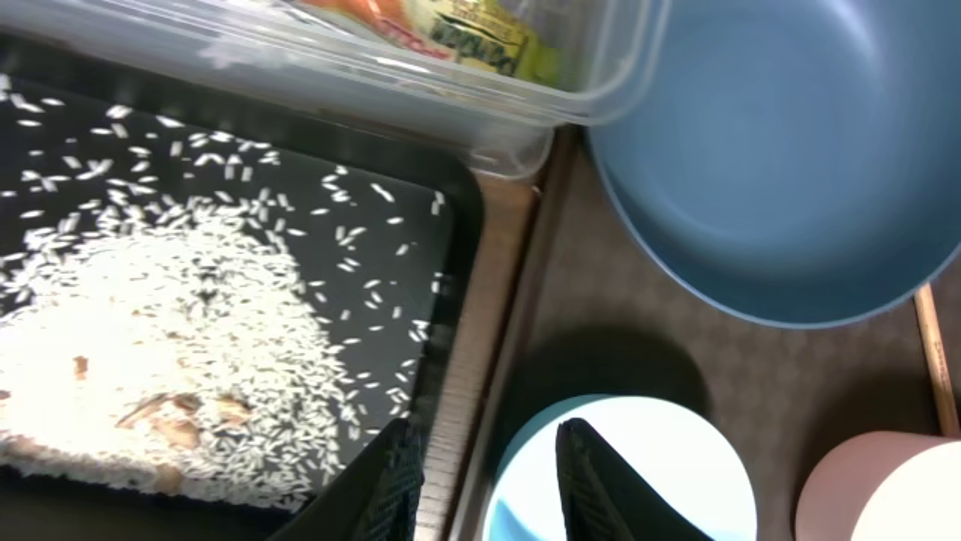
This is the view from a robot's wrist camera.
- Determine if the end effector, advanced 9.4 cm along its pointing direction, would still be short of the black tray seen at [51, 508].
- No.
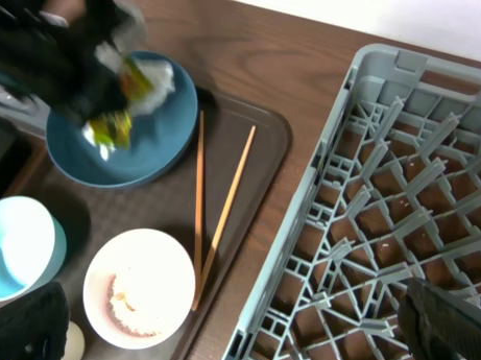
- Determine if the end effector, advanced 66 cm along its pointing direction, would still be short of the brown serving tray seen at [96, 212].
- No.
